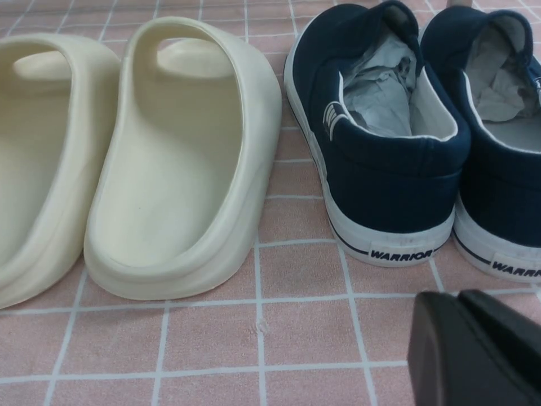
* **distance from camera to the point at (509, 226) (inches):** 10.3
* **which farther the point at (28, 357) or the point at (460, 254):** point at (460, 254)
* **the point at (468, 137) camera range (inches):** 9.8
